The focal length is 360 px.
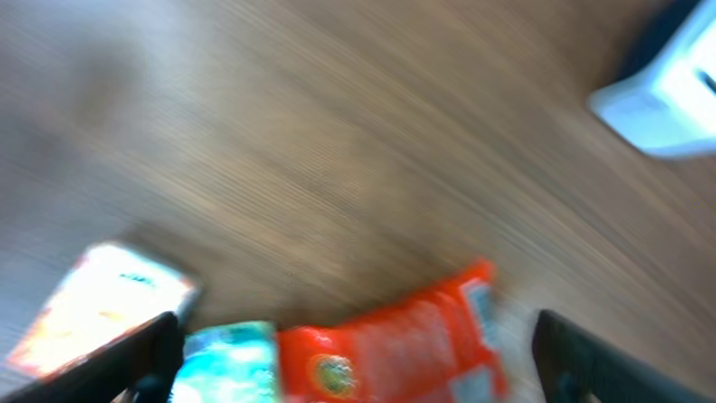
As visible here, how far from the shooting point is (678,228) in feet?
1.152

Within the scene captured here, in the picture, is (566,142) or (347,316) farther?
(566,142)

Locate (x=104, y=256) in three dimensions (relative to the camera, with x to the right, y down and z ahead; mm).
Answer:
(-132, 28, 187)

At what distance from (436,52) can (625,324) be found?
307 millimetres

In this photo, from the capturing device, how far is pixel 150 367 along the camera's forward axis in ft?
0.268

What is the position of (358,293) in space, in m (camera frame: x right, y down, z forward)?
(0.000, 0.065, 0.258)

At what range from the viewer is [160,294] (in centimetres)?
19.6

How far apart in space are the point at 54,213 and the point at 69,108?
0.059 m

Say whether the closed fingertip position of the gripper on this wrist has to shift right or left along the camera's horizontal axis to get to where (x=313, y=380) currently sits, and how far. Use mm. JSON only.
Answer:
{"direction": "left", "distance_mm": 27}

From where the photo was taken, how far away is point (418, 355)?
0.238 metres

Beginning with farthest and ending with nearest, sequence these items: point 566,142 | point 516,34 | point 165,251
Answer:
1. point 566,142
2. point 516,34
3. point 165,251

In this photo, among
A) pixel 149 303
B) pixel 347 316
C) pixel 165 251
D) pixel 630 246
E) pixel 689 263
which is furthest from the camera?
pixel 689 263

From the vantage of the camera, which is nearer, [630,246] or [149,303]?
[149,303]

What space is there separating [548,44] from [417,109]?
0.130 metres

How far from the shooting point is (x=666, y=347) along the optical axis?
35.8cm

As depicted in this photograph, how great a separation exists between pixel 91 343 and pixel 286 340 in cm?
10.5

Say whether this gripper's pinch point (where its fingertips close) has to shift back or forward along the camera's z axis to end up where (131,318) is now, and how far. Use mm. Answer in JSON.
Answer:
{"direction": "forward", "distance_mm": 97}

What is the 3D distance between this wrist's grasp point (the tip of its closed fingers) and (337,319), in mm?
167

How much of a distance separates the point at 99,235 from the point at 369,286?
0.562ft

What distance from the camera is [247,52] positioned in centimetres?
22.5

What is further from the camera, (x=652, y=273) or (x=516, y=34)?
(x=652, y=273)

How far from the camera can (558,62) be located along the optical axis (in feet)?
0.968

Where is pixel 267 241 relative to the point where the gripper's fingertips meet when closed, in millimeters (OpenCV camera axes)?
(-58, -8, 142)

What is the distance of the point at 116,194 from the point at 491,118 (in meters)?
0.260

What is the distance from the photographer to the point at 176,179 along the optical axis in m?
0.218

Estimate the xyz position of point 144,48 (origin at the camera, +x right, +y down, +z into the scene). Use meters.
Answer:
(-0.124, -0.089, 0.208)

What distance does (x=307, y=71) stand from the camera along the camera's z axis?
0.236 meters
